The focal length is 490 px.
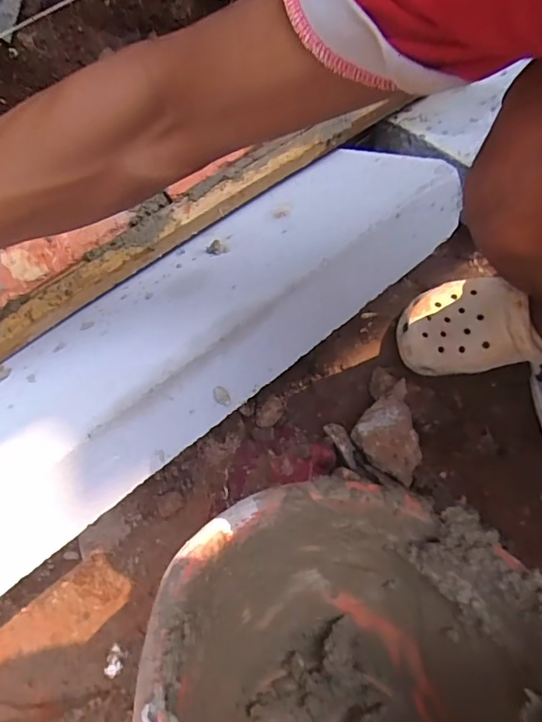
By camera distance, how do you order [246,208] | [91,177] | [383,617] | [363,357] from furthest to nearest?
[363,357], [246,208], [383,617], [91,177]

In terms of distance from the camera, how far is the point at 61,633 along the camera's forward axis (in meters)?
0.484

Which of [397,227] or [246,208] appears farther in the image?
[246,208]

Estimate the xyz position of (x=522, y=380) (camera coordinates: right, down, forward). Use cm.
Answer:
(28.6, 2.2, 58.8)

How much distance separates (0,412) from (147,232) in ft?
0.731

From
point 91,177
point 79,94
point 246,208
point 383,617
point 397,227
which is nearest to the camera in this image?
point 79,94

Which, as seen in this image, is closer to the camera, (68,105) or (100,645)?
(68,105)

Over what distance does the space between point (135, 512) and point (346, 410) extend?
263 millimetres

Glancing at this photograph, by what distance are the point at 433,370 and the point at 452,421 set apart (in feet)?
0.197

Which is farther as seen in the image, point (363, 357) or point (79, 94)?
point (363, 357)

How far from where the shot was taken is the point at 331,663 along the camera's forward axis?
15.87 inches

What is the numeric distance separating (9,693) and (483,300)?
0.646 m

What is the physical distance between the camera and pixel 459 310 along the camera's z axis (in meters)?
0.570

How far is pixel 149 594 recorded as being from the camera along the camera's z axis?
1.644 feet

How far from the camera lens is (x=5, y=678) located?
1.548ft

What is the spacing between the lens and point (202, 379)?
0.403 metres

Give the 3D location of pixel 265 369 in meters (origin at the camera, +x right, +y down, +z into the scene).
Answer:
(-0.007, 0.007, 0.438)

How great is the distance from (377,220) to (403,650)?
1.201ft

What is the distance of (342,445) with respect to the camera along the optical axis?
0.509 m

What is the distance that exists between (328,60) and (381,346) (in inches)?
16.07

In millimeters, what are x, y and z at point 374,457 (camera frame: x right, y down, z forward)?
(101, 96, 502)

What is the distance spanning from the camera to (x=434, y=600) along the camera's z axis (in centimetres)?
38.2

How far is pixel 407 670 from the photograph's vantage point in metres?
0.412
